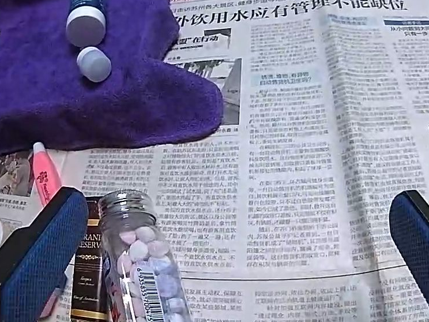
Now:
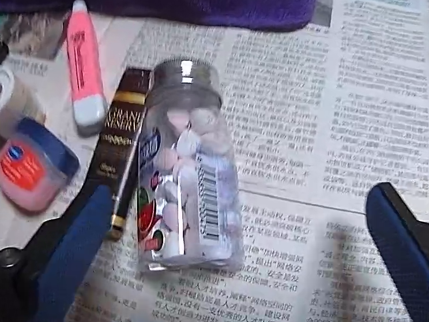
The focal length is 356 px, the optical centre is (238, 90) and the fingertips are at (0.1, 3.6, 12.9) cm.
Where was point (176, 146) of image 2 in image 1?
[129, 254]
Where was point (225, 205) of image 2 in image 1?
[171, 294]
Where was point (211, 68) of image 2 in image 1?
[142, 194]
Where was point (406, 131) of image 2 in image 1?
[314, 202]
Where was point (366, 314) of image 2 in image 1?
out of view
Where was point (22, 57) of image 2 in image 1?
[4, 196]
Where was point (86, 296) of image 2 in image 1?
out of view
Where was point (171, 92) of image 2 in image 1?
[115, 219]
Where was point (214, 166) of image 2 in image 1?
[155, 268]
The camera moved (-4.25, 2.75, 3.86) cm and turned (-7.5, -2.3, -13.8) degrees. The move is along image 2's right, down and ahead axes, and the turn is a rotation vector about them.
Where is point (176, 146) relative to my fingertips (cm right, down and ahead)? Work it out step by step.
In image 1: (129, 254)
Lens distortion: too large to triangulate
Depth by eye ≈ 11.8 cm
Right of the camera = (x − centre x) × depth / focal length = (176 − 238) × 11.8 / 356 = -2.1 cm
Down from the camera = (y − centre y) × depth / focal length = (146 − 90) × 11.8 / 356 = 1.9 cm
From the fingertips = (right, down, depth) − fingertips = (-2.1, 1.9, 11.8) − (0.1, 3.6, 12.9) = (-2.2, -1.7, -1.1) cm
Between the fingers? no
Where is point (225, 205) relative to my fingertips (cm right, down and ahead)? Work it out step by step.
In image 1: (171, 294)
Lens distortion: too large to triangulate
Depth by eye ≈ 11.6 cm
Right of the camera ≈ -0.5 cm
Down from the camera ≈ 3.9 cm
From the fingertips = (right, down, depth) − fingertips = (-0.5, 3.9, 11.6) − (0.1, 3.6, 12.9) = (-0.6, 0.3, -1.3) cm
Between the fingers? yes
